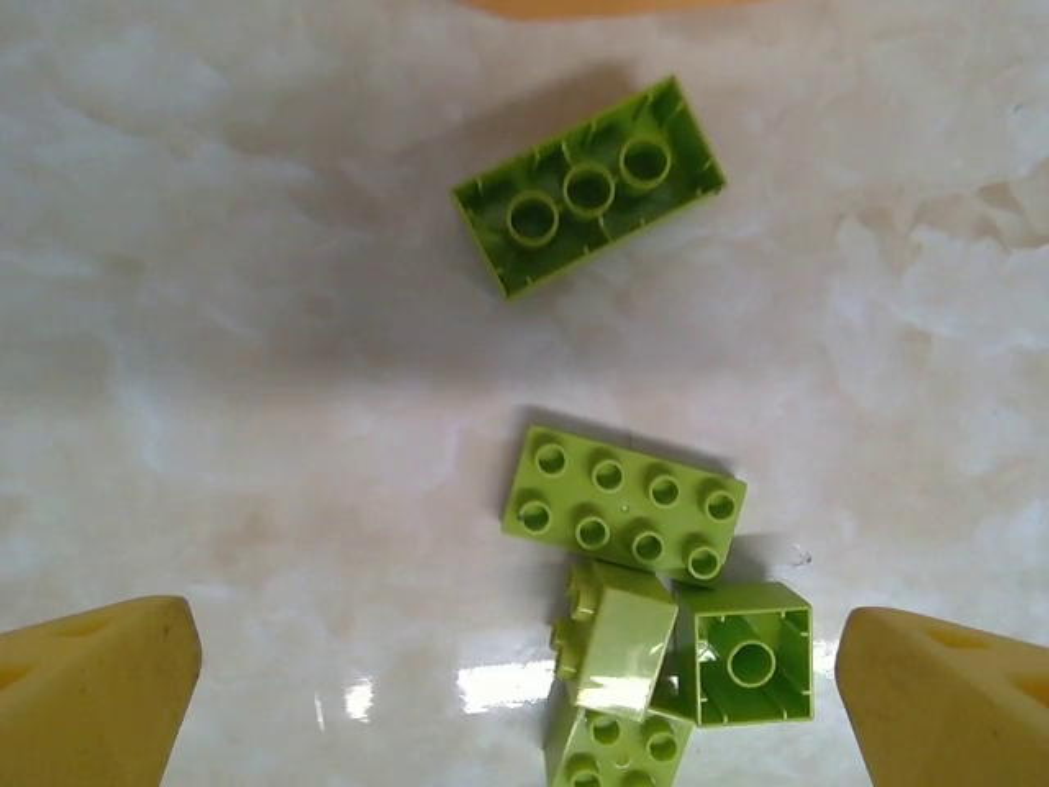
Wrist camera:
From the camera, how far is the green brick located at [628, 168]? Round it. around 7 inches
